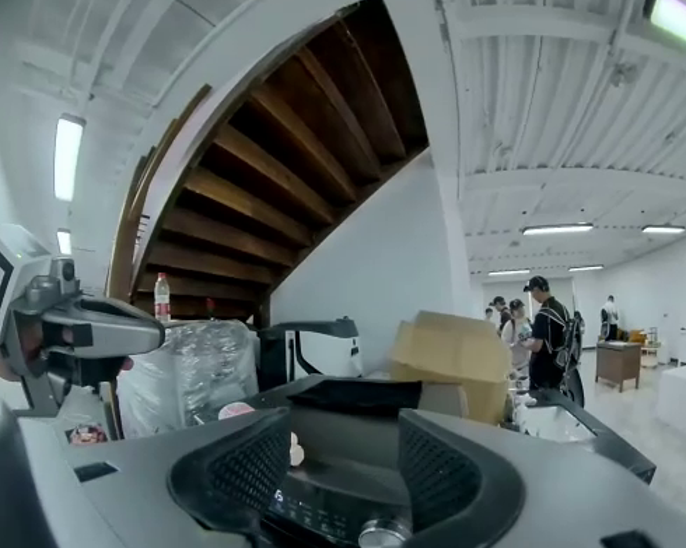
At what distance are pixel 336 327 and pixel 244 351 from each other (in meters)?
0.61

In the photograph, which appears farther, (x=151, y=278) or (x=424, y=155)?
(x=424, y=155)

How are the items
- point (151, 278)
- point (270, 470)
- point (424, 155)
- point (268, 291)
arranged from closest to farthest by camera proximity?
point (270, 470) → point (151, 278) → point (424, 155) → point (268, 291)

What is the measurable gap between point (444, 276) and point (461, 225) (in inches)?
40.57

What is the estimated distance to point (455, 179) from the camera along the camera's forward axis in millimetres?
1832

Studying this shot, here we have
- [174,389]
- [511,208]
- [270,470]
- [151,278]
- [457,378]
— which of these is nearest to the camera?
[270,470]

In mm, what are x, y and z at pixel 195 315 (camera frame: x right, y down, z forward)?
(-1301, 329, 1626)

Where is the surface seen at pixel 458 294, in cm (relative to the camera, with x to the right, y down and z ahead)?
(93.2, 14.6, 157.4)

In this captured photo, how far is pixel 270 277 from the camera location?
1.99 meters

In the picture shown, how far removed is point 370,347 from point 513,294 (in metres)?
5.26

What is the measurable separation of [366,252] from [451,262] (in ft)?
2.26

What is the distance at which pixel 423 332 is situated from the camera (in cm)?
101.7

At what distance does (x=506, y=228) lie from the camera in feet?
10.30

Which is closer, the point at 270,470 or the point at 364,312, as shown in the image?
the point at 270,470

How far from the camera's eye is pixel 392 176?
67.93 inches

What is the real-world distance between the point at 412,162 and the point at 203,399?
211.8cm

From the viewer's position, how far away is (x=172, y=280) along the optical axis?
1.34 m

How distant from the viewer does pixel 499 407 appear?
2.201 feet

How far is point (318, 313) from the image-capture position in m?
1.87

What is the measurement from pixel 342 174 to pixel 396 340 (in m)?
1.24

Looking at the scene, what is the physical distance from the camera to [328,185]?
1538 mm

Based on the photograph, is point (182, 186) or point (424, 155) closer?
point (182, 186)

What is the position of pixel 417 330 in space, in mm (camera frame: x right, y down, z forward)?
(391, 289, 1034)
